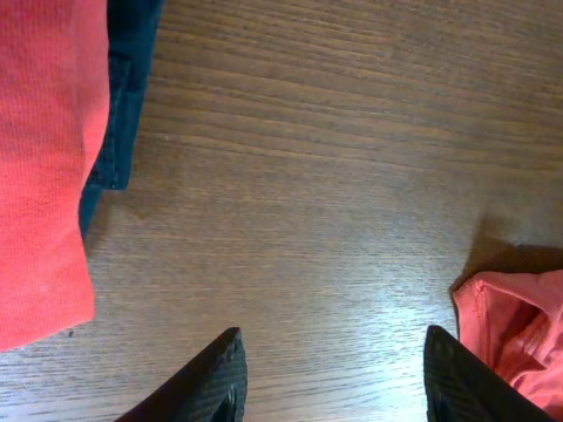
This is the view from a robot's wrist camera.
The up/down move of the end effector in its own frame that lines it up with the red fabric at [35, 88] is 6.0 centimetres up.
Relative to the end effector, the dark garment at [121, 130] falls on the left.
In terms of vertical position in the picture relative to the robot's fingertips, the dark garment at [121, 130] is further up.
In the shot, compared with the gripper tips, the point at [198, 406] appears lower.
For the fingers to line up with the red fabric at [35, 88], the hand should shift 6.9 centimetres to the left.
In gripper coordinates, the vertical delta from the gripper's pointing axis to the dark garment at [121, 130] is 3.7 centimetres up.
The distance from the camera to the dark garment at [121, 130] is 14.3 centimetres.
